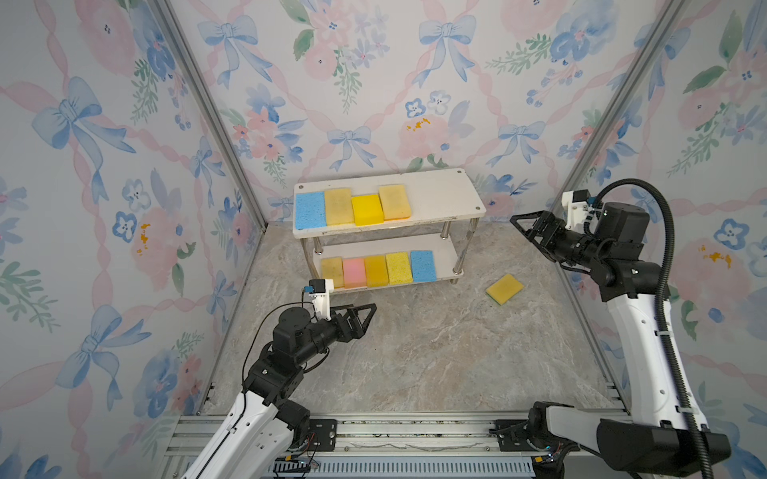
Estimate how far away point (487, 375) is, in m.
0.85
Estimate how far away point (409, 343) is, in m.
0.91
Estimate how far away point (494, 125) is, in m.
0.95
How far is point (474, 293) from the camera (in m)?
1.03
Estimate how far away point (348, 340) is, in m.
0.63
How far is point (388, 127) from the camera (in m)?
0.95
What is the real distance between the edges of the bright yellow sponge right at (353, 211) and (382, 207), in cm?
7.4
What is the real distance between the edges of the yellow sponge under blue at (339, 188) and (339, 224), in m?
0.12
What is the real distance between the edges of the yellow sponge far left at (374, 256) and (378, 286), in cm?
11.0
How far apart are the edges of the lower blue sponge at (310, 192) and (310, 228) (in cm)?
11.8
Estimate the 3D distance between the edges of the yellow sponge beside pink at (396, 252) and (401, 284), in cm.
11.9
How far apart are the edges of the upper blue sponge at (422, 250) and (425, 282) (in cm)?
12.1
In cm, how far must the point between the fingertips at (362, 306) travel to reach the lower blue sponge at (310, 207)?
28.6
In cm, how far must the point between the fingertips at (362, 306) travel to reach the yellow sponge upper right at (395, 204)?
27.0
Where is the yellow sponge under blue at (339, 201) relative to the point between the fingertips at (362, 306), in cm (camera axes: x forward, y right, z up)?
5.0, -6.4, 26.2
